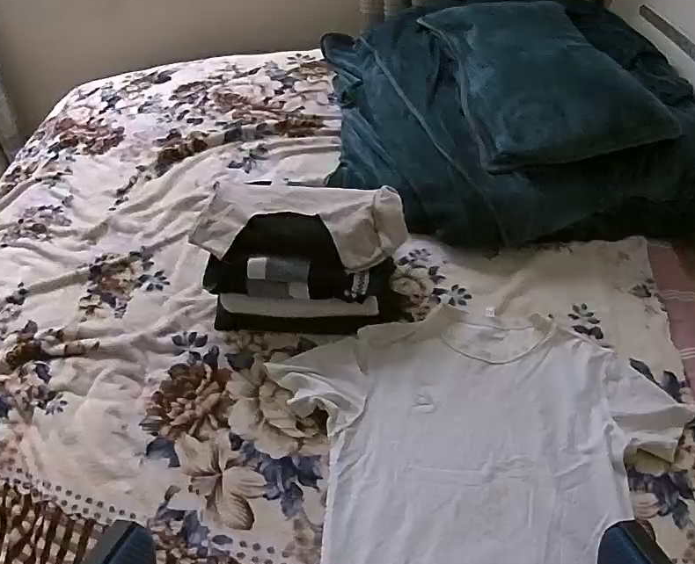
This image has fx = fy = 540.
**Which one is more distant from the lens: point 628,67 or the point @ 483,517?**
point 628,67

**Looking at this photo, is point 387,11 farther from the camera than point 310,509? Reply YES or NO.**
YES

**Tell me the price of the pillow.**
Can't tell from the photo.

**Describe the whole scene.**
A bed is covered with a cream blanket with a floral pattern in brown and blue. A white short-sleeved shirt is laid out near the front, next to a small stack of black, white and grey clothes. Dark teal bedding with a matching pillow on top is piled at the back right.

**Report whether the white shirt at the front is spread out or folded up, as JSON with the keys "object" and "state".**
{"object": "white shirt", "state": "spread out"}

